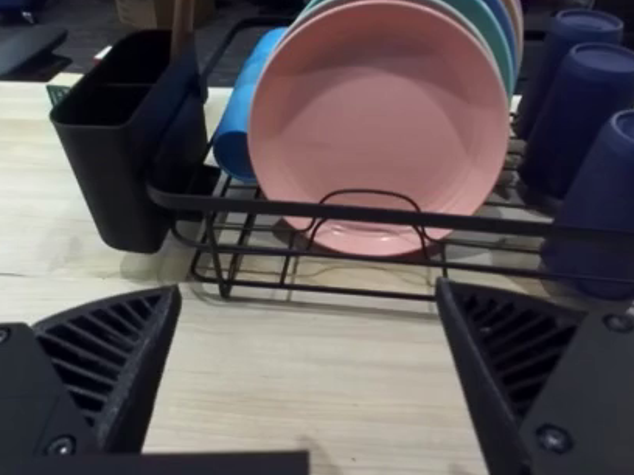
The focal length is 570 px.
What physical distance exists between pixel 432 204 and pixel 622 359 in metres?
0.286

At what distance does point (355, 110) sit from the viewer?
395 mm

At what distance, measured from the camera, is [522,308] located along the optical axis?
6.08 inches

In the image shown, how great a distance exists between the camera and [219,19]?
3221 mm

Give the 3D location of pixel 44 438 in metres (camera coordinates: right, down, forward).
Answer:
(-0.053, 0.039, 0.109)

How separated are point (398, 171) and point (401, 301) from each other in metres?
0.093

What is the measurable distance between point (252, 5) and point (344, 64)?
329.4cm

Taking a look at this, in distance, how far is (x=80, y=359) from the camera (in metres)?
0.142

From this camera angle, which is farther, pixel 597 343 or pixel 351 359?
pixel 351 359

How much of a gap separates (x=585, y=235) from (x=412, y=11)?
0.167 metres

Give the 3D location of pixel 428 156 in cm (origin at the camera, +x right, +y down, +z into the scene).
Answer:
(7.8, -5.7, 40.1)

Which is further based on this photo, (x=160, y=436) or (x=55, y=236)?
(x=55, y=236)

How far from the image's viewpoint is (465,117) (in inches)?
15.34

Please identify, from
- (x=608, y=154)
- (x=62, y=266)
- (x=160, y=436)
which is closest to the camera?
(x=160, y=436)

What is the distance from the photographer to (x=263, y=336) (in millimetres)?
366

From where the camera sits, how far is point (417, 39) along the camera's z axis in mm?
369

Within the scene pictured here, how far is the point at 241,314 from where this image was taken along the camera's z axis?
38.1cm

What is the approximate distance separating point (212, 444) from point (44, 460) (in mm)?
220

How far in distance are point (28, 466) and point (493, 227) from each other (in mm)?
255

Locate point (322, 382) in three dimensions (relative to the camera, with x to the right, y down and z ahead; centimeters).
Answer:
(0.3, 8.7, 33.9)

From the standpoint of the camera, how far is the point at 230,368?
34.6 cm

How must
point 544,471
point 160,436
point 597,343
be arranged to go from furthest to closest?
1. point 160,436
2. point 597,343
3. point 544,471

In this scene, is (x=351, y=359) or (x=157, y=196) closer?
(x=157, y=196)
